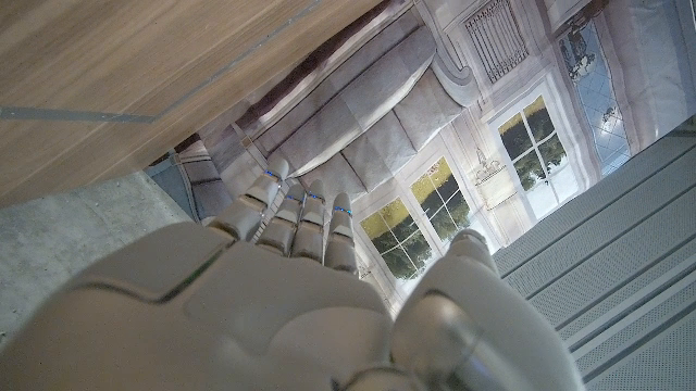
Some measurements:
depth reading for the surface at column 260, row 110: 65.9 cm
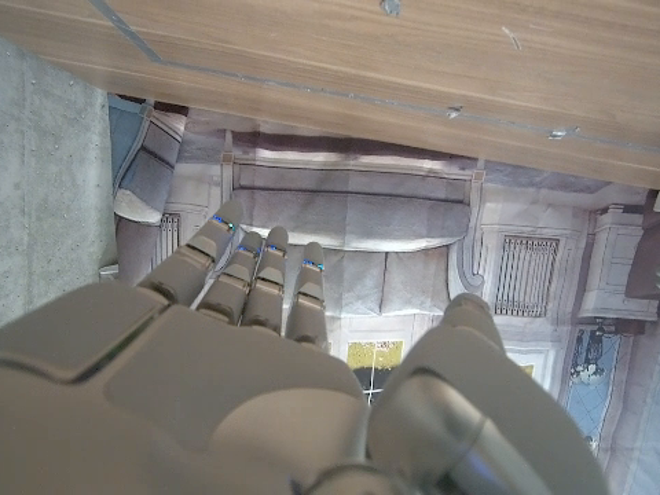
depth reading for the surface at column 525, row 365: 82.1 cm
